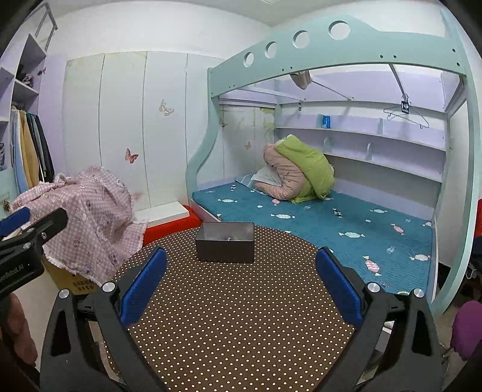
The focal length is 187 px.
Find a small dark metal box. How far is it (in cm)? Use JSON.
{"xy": [225, 246], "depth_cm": 42.7}
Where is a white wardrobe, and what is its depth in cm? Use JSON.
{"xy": [127, 121], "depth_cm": 124.6}
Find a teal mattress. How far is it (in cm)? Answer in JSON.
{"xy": [316, 229], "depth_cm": 109.9}
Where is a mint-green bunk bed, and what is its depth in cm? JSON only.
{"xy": [331, 57], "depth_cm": 60.2}
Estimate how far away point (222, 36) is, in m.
1.45
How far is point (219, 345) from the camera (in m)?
0.23
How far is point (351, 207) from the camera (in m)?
1.36
